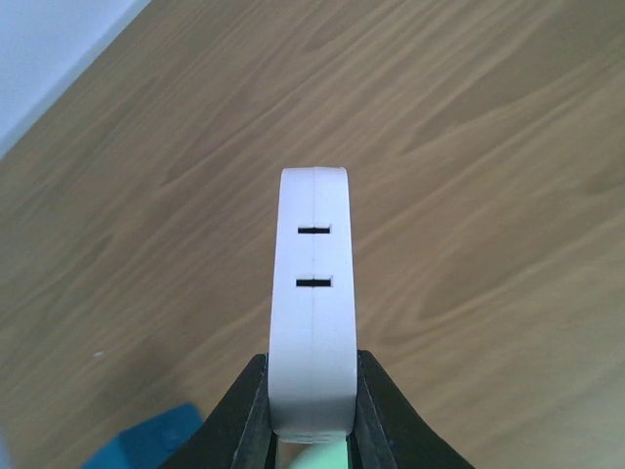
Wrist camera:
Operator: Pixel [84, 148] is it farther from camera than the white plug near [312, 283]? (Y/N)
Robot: Y.
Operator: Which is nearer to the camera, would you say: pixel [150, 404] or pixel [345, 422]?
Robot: Pixel [345, 422].
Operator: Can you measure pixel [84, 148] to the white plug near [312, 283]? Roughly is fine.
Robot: 11 inches.
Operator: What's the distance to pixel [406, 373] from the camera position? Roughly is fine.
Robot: 8 inches.
